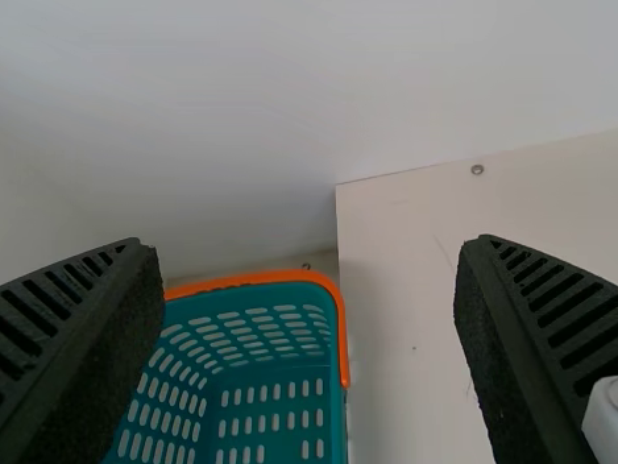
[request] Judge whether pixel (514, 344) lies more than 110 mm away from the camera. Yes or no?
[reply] No.
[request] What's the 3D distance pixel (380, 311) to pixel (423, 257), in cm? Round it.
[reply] About 8 cm.
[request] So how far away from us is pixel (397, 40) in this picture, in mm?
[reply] 467 mm.
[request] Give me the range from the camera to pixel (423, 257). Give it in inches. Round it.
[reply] Looks like 22 in.
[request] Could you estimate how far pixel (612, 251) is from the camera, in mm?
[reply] 490 mm.
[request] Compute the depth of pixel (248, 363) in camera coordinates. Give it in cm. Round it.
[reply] Close to 69 cm.
